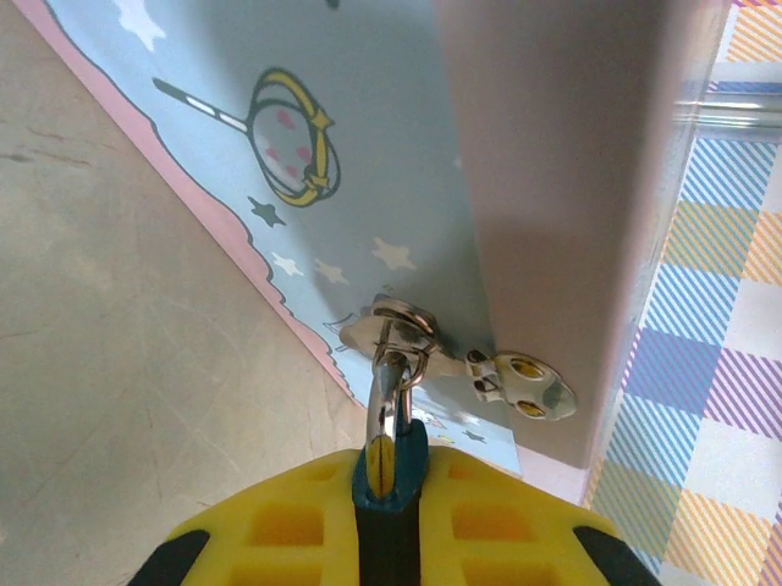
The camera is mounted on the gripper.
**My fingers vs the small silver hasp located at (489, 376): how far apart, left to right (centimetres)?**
right: 1.7

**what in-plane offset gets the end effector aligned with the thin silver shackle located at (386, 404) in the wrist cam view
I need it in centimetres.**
left: 0.0, then up: 2.3

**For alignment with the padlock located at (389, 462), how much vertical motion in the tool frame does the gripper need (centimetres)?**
up: 1.6

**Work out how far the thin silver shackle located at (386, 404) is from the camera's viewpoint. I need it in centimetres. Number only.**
7.7

